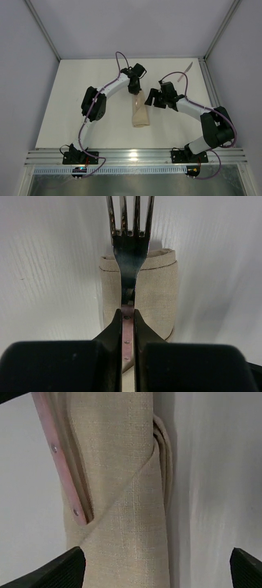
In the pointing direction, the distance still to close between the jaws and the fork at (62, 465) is 76 mm.
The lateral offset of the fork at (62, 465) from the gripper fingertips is 63 mm left.
